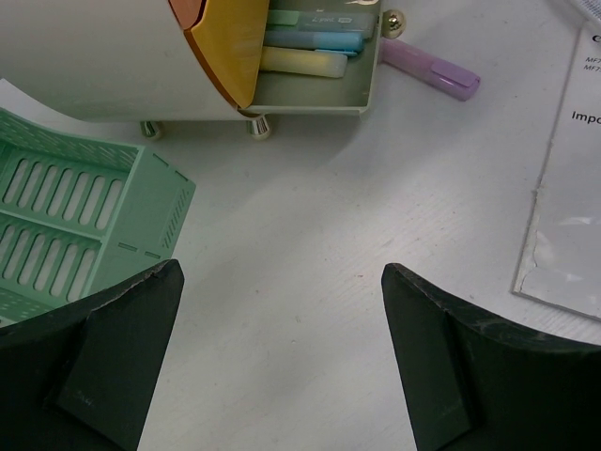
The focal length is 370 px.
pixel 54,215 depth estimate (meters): 0.410
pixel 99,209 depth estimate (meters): 0.398
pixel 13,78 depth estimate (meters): 0.267
